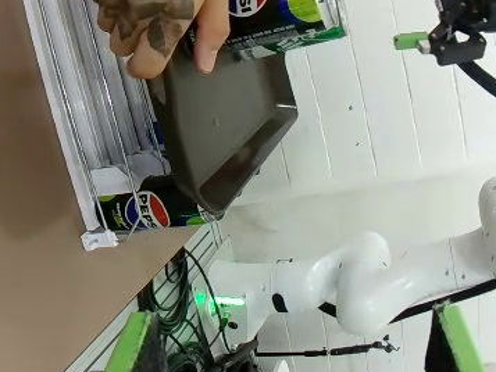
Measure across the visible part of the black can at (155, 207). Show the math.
Physical span ~ 5.1 cm
Edges: (153, 176), (157, 226)
Span in pixels = sqrt((157 - 153)**2 + (226 - 176)**2) = 50 px
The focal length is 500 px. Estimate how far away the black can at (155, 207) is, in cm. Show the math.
Depth = focal length * physical span / span in pixels = 500 * 5.1 / 50 = 51.0 cm
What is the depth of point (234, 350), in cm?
111.6
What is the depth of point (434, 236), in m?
2.009
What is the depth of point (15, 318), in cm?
42.0
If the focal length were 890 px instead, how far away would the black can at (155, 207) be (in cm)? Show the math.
Depth = focal length * physical span / span in pixels = 890 * 5.1 / 50 = 90.8 cm
